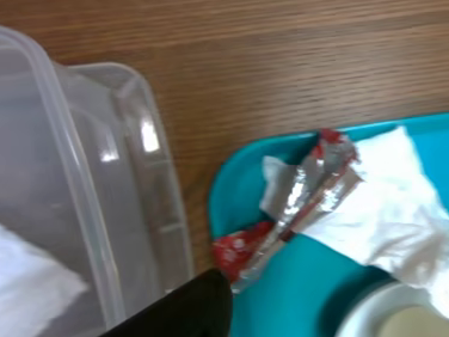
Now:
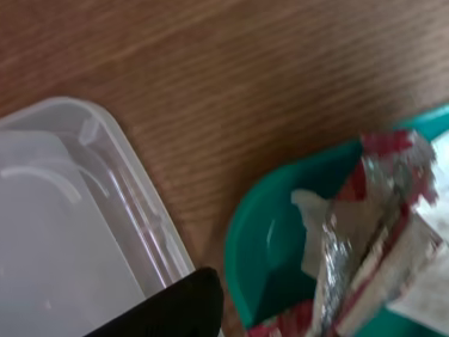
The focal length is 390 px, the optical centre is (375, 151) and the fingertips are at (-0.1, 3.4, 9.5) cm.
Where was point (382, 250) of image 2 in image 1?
[329, 184]
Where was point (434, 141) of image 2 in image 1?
[355, 142]
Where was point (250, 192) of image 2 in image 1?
[239, 151]
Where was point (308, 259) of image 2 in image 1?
[265, 199]
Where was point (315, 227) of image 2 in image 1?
[275, 179]
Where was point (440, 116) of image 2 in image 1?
[360, 130]
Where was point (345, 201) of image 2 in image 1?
[312, 160]
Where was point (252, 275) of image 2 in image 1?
[225, 206]
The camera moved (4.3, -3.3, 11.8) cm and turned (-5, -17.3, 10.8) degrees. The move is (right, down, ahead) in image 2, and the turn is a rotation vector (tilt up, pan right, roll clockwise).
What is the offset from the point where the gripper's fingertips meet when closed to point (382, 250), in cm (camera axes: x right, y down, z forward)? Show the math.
In image 1: (329, 184)
Lens distortion: small
Corrected for the turn = (329, 184) rotated by (5, 17.3, -10.8) degrees = (451, 147)
Parallax in y = 147 - 250 = -103 px
Pixels from centre = 147 - 151 = -4 px
Depth = (focal length * move down - pixels from centre * move ahead) / parallax = (390 * (-3.3) - (-4) * 11.8) / (-103) = (-1287 - (-47.2)) / (-103) = -1239.8 / (-103) = 12.0 cm
Right of the camera = (x - centre x) * depth / focal length = (382 - 375) * 12.0 / 390 = 0.2 cm
Down from the camera = (y - centre y) * depth / focal length = (250 - 151) * 12.0 / 390 = 3.0 cm
From the fingertips = (right, down, depth) - fingertips = (0.2, 3.0, 12.0) - (-0.1, 3.4, 9.5) = (0.3, -0.4, 2.5) cm
Between the fingers? no
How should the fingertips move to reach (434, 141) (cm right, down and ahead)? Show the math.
In image 1: (355, 142)
Lens distortion: small
Corrected for the turn = (355, 142) rotated by (5, 17.3, -10.8) degrees = (470, 100)
Parallax in y = 100 - 141 = -41 px
Pixels from centre = 100 - 151 = -51 px
Depth = (focal length * move down - pixels from centre * move ahead) / parallax = (390 * (-3.3) - (-51) * 11.8) / (-41) = (-1287 - (-601.8)) / (-41) = -685.2 / (-41) = 16.7 cm
Right of the camera = (x - centre x) * depth / focal length = (434 - 375) * 16.7 / 390 = 2.5 cm
Down from the camera = (y - centre y) * depth / focal length = (141 - 151) * 16.7 / 390 = -0.4 cm
From the fingertips = (right, down, depth) - fingertips = (2.5, -0.4, 16.7) - (-0.1, 3.4, 9.5) = (2.6, -3.8, 7.2) cm
Between the fingers? no
